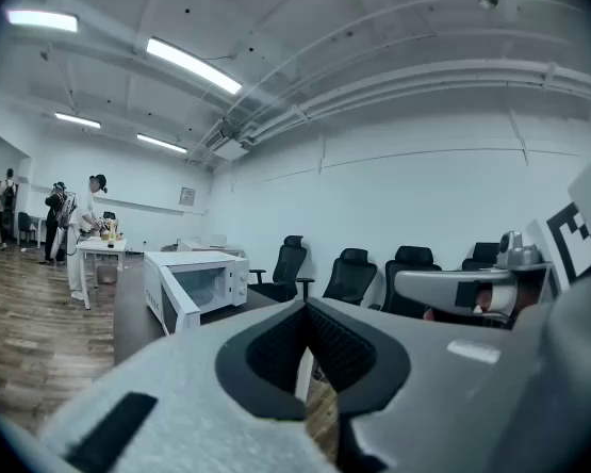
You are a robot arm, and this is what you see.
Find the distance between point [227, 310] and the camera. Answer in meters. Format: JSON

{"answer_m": 0.733}

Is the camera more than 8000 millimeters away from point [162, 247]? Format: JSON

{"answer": false}

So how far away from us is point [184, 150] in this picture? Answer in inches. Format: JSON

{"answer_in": 122.4}

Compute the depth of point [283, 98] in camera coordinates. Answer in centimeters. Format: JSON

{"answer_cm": 195.5}

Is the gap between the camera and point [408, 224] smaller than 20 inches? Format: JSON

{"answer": false}

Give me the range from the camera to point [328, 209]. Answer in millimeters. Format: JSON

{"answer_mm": 2082}

